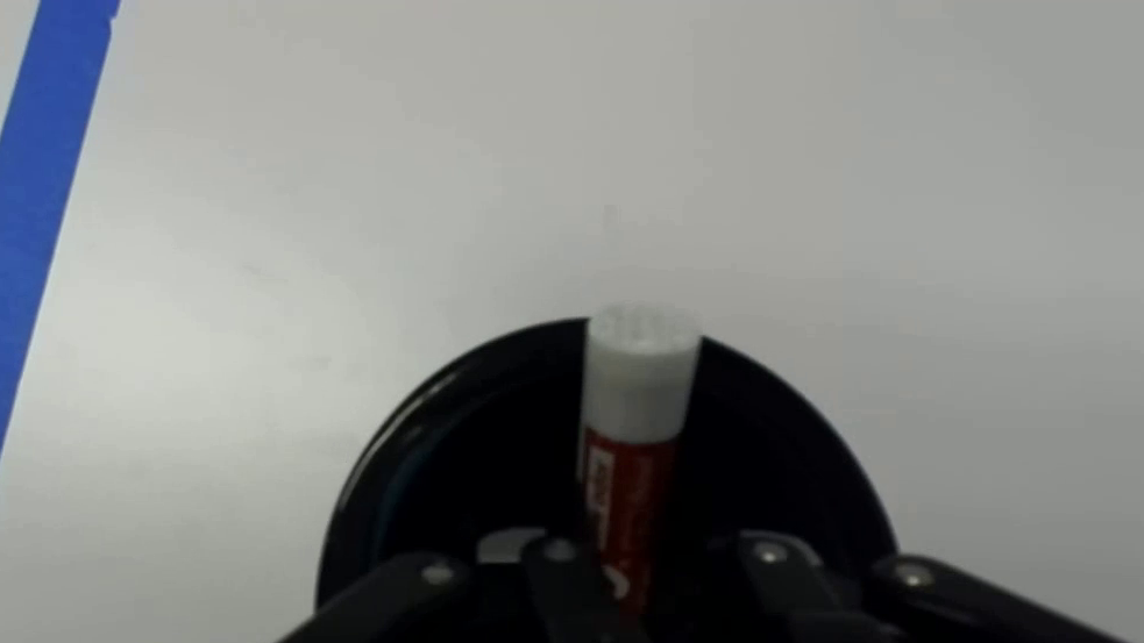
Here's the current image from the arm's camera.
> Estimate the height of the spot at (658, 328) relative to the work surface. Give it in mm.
~106 millimetres
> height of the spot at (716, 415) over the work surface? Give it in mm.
~86 millimetres
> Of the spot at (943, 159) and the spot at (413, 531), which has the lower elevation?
the spot at (943, 159)
